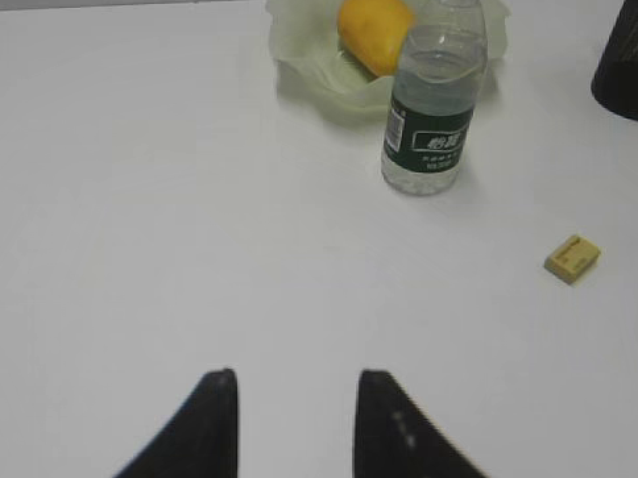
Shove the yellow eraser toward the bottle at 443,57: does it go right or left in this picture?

left

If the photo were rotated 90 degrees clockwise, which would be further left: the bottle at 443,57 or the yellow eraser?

the yellow eraser

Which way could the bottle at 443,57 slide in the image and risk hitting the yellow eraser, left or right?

right

